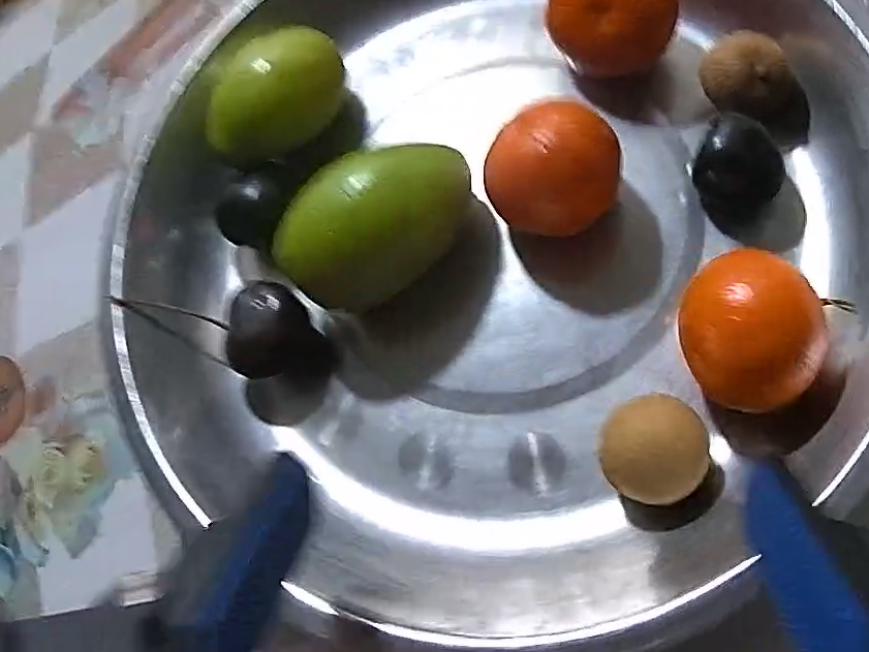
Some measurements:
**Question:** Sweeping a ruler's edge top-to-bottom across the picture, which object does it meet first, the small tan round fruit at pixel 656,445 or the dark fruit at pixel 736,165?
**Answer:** The dark fruit.

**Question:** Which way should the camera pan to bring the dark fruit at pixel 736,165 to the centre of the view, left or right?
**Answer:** Right.

